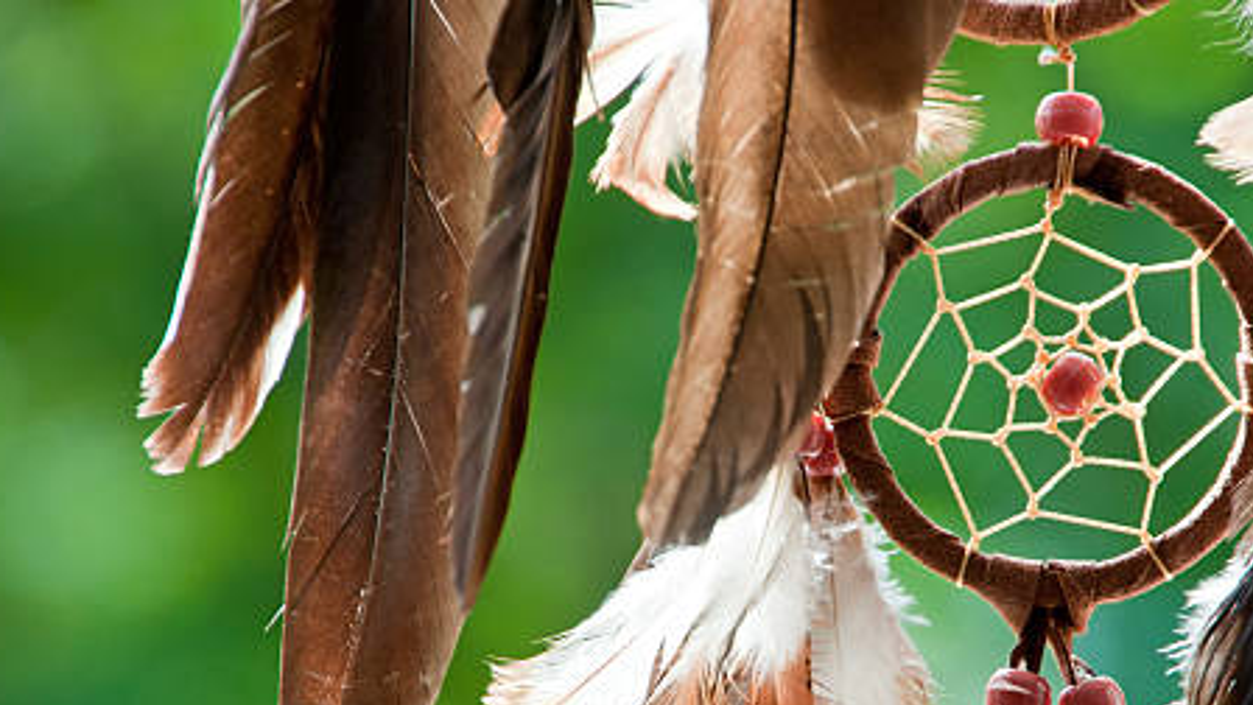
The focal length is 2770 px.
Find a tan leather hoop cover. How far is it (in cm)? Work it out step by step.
Pixel: (1251, 429)
Opposite edges: (994, 602), (1150, 166)
Size in pixels = √((1150 − 994)² + (602 − 166)²) = 463 px
Physical size ≈ 6.8 cm
Depth = focal length × physical size ÷ size in pixels = 2770 × 6.8 ÷ 463 = 40.7 cm
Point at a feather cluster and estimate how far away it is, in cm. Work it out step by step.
Pixel: (748, 636)
Opposite edges: (496, 670), (921, 658)
Size in pixels = √((921 − 496)² + (670 − 658)²) = 425 px
Physical size ≈ 6.2 cm
Depth = focal length × physical size ÷ size in pixels = 2770 × 6.2 ÷ 425 = 40.4 cm
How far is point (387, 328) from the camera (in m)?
0.371
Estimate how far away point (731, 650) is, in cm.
39.3
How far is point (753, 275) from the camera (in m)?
0.329
